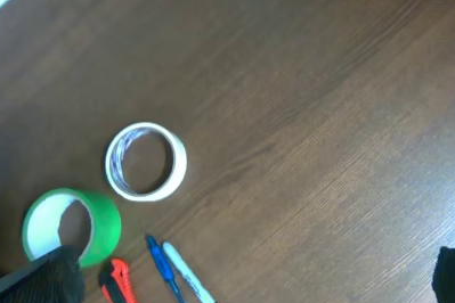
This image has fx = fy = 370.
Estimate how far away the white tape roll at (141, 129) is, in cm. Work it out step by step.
Actual size ≈ 9.5 cm
Opposite edges: (105, 161), (186, 161)
Apparent size = 186 − 105 = 81 px
Depth = focal length × actual size ÷ apparent size = 370 × 9.5 ÷ 81 = 43.4 cm
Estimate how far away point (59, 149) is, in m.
0.470
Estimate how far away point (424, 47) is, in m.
0.432
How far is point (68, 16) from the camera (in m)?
0.510
